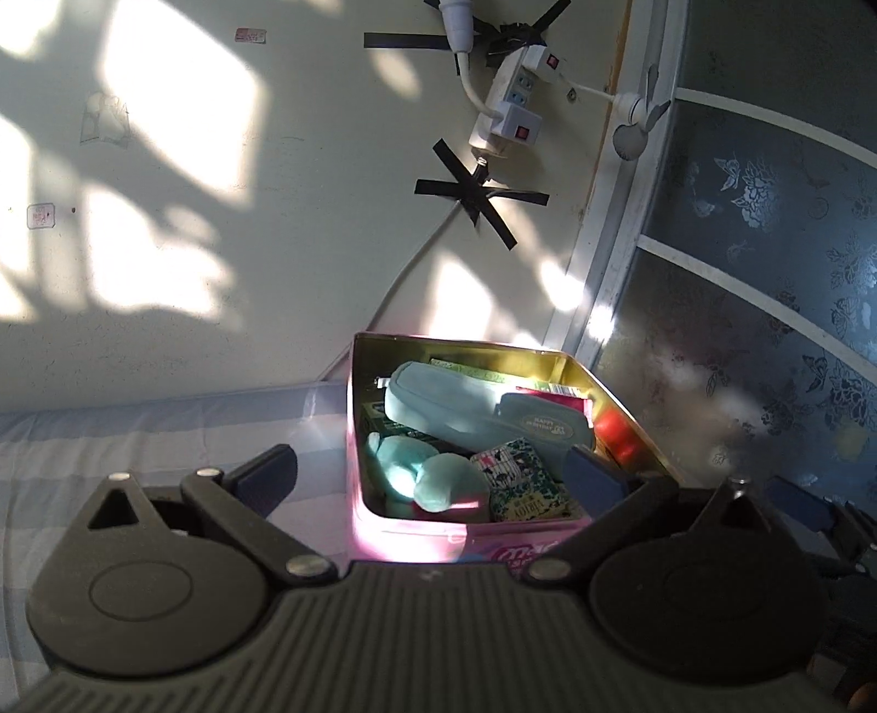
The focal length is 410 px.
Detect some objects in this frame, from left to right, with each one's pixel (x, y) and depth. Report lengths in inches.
1. black tape: [371, 40], 13.0 in
2. pink metal tin box: [373, 534], 9.4 in
3. teal plush toy: [409, 469], 11.5 in
4. black tape: [469, 189], 19.0 in
5. light blue pencil case: [477, 415], 15.2 in
6. white power strip: [514, 83], 15.5 in
7. black tape: [542, 23], 16.0 in
8. small white fan: [630, 139], 15.4 in

